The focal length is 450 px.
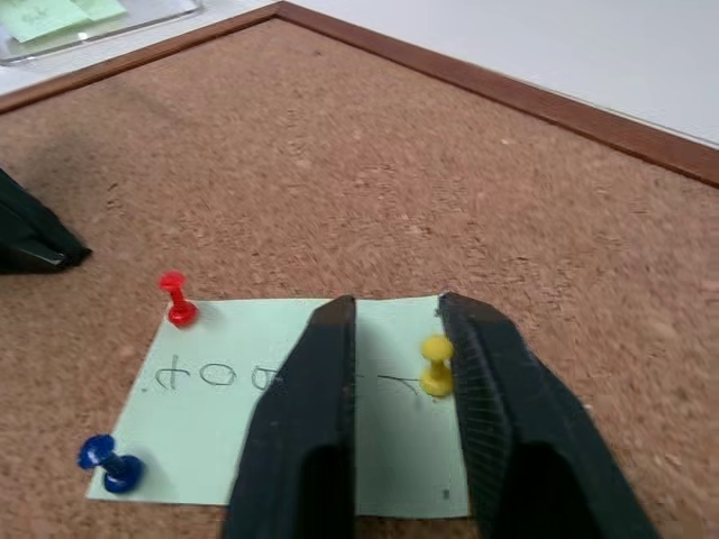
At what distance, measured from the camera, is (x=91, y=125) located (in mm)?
194

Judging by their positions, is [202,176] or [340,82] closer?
[202,176]

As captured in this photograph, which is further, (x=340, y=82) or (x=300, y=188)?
(x=340, y=82)

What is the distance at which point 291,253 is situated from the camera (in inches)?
5.14

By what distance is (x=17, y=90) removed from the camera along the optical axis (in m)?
0.218

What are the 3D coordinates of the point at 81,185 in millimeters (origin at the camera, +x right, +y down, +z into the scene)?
(-102, -32, 163)

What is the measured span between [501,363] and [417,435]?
3.0 centimetres

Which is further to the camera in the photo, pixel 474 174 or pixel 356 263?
pixel 474 174

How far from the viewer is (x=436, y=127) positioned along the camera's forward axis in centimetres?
17.1

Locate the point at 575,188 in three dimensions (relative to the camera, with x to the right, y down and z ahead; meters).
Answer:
(0.071, -0.027, 0.140)

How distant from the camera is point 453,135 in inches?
6.55

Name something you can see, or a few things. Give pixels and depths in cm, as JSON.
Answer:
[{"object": "yellow pushpin", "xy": [435, 363], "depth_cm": 9.3}, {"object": "green note", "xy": [225, 428], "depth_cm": 9.5}]

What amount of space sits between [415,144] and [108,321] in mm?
117

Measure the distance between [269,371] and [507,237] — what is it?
0.077 metres

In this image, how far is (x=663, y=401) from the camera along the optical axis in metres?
0.092

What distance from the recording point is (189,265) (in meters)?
0.130

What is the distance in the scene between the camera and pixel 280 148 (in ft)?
0.555

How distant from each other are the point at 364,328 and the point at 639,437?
0.062m
